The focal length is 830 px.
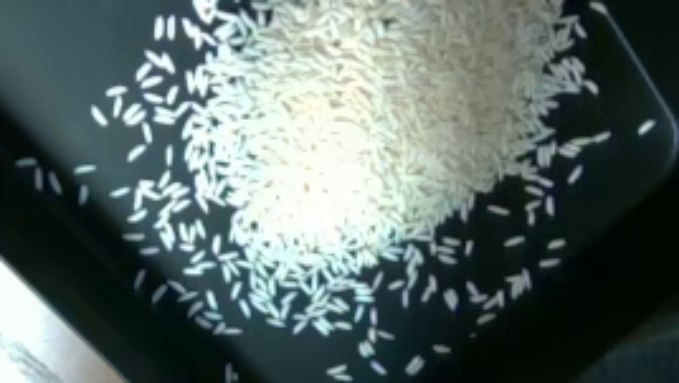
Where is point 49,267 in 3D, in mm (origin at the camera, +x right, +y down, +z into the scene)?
(-88, 23, 242)

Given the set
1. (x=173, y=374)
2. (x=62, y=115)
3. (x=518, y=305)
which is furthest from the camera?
(x=518, y=305)

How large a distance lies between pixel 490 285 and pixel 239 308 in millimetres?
84

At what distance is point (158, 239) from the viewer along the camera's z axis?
0.252m

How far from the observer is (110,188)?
0.808ft

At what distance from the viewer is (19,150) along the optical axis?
23.8 cm

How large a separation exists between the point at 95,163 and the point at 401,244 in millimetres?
100

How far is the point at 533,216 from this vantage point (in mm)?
276

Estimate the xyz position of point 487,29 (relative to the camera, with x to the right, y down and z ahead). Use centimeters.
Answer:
(4.5, -4.9, 26.0)

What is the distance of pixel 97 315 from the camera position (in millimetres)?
248

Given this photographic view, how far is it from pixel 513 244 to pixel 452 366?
4.6cm

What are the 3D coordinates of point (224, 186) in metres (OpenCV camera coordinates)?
(-0.036, -0.001, 0.253)

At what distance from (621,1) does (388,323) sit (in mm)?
124

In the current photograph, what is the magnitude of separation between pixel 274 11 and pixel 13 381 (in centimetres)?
14.2

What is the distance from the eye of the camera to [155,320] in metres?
0.257

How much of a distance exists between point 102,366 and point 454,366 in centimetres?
11.7

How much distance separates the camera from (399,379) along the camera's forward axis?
0.917 ft

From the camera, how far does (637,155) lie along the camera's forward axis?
0.280 meters

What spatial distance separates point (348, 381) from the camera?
0.276 meters

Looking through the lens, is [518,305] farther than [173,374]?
Yes

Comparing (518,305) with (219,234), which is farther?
(518,305)

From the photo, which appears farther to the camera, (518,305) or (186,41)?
(518,305)

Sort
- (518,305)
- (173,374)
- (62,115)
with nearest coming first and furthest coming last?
1. (62,115)
2. (173,374)
3. (518,305)
